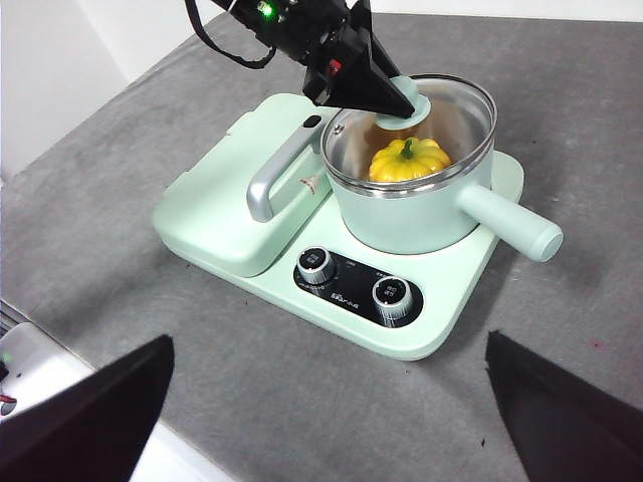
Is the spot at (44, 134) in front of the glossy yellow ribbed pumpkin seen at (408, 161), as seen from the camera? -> no
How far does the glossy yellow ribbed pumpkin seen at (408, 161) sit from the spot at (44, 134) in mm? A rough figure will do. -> 1411 mm
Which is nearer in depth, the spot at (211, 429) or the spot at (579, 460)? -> the spot at (579, 460)
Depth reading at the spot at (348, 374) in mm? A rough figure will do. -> 428 mm
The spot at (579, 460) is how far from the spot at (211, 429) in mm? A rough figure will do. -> 401 mm
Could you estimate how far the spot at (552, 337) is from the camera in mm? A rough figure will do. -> 403 mm
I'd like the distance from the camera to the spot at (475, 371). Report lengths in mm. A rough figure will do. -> 401 mm
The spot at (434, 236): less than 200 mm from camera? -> no
